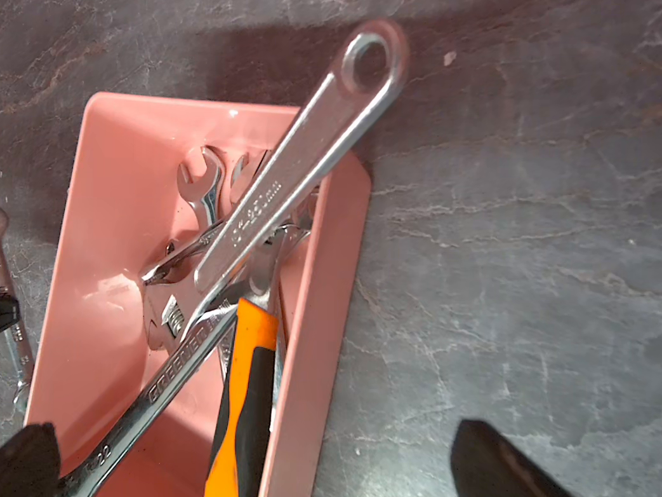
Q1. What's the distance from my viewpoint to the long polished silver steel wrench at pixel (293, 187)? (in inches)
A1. 6.9 inches

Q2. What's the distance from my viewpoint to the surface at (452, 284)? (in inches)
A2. 9.2 inches

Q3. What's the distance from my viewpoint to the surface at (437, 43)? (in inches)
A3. 9.5 inches

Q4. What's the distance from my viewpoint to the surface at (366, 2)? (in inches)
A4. 10.1 inches

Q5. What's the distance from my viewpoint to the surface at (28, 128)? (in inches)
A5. 14.7 inches

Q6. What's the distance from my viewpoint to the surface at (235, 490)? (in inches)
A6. 7.6 inches

